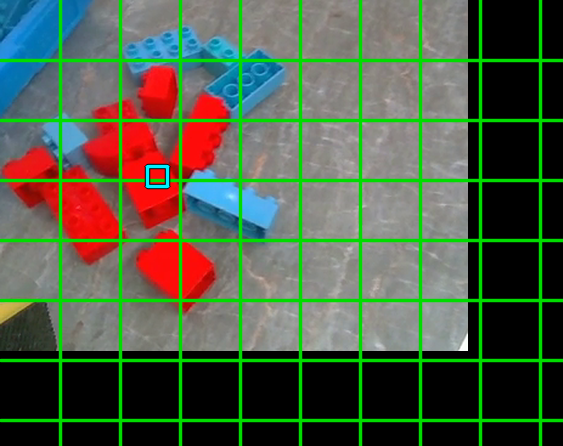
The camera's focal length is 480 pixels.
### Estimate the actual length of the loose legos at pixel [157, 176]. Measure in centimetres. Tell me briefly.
Taking its longest dimension, the loose legos at pixel [157, 176] measures about 4.8 cm.

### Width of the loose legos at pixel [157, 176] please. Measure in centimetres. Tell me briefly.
The breadth of the loose legos at pixel [157, 176] is about 3.2 cm.

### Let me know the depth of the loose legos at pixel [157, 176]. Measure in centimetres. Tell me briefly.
The depth of the loose legos at pixel [157, 176] is 32.9 cm.

